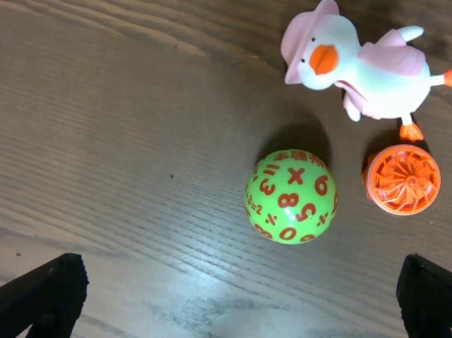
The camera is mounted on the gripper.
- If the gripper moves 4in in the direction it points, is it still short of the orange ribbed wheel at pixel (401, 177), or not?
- Yes
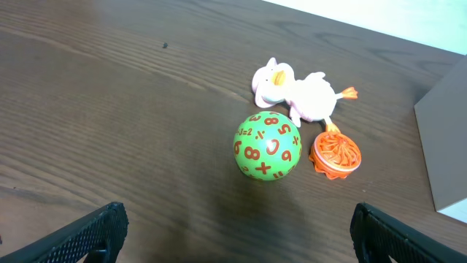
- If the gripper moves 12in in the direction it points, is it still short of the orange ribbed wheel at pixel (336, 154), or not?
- No
